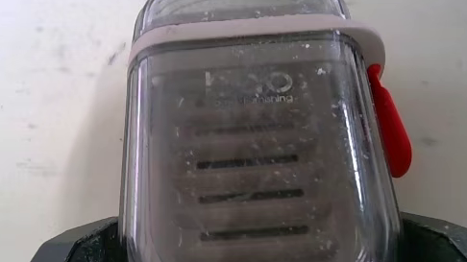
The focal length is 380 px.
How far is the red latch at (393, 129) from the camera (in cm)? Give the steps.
Actual size ≈ 3.2 cm
Endpoints: (376, 65), (405, 174)
Size in pixels = √((405 - 376)² + (174 - 65)²) = 113 px
Depth = focal length · actual size / size in pixels = 380 · 3.2 / 113 = 10.8 cm
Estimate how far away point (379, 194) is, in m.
0.083
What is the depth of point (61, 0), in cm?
17.3
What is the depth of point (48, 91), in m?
0.148
